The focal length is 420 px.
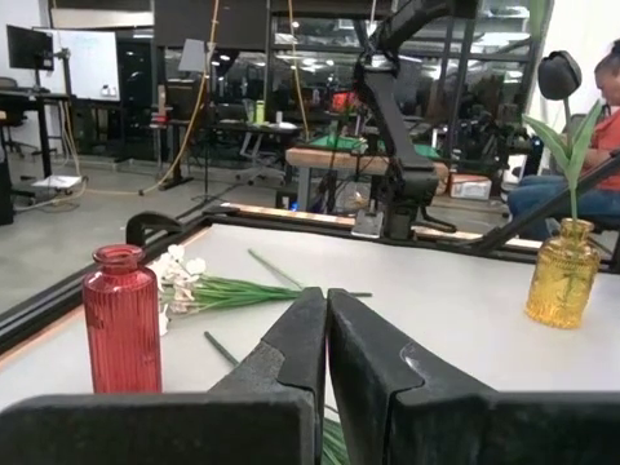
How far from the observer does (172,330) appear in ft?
1.453

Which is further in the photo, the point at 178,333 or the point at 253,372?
the point at 178,333

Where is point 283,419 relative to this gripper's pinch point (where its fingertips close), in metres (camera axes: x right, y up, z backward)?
(-0.006, 0.004, 0.074)

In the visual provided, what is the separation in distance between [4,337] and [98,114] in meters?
5.449

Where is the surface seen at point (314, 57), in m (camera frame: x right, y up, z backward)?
(0.047, 2.068, -4.966)

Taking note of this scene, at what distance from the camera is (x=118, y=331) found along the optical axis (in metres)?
0.286

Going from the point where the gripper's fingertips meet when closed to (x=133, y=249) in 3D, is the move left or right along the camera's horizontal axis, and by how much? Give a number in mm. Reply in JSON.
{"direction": "left", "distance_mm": 132}

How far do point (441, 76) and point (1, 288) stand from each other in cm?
405.4

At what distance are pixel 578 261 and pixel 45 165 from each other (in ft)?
15.790

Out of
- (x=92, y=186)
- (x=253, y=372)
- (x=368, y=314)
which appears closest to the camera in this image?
(x=253, y=372)

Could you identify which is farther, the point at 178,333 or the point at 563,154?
the point at 563,154

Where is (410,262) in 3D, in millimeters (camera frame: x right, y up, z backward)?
(161, -49, -688)

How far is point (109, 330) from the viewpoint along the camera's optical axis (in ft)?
0.932

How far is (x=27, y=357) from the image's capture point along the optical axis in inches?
14.80

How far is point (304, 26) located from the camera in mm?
4940

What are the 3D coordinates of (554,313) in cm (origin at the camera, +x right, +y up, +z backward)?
(30.0, -9.9, -52.7)

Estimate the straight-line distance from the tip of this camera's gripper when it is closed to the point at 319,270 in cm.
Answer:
52.2

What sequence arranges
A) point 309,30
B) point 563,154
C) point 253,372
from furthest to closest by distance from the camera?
point 309,30, point 563,154, point 253,372

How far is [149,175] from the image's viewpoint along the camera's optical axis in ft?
16.757

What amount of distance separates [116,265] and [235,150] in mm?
4770

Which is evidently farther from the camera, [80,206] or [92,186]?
[92,186]

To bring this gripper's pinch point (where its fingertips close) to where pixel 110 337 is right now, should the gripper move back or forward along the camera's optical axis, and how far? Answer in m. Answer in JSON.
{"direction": "forward", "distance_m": 0.176}

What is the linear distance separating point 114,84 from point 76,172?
3.703ft

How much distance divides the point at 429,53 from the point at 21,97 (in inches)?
148.36

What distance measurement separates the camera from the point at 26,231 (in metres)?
3.093

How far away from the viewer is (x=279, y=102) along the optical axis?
4.835 m

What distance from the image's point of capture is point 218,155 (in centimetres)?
490.8
